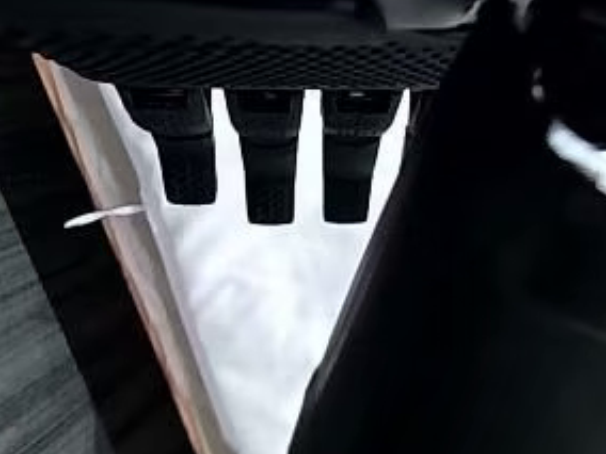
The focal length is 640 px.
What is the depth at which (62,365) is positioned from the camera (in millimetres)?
884

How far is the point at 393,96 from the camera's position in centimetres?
11.9

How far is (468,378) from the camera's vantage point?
0.223 ft

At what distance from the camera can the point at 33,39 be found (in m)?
0.08

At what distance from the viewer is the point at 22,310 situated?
2.781ft

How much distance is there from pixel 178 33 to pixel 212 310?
1.844 ft

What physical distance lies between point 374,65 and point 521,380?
4.5cm

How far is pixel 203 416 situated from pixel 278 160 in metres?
0.56

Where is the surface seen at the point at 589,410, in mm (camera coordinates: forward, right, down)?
(64, 29, 18)

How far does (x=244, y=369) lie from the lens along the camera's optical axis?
2.061 feet

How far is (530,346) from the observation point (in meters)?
0.06

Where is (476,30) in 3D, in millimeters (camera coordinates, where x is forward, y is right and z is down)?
(64, 17, -20)

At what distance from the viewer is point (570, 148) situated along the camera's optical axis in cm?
5.9

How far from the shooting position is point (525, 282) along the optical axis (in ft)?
0.21

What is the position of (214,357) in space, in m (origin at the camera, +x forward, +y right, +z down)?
(0.646, -0.087, 0.128)
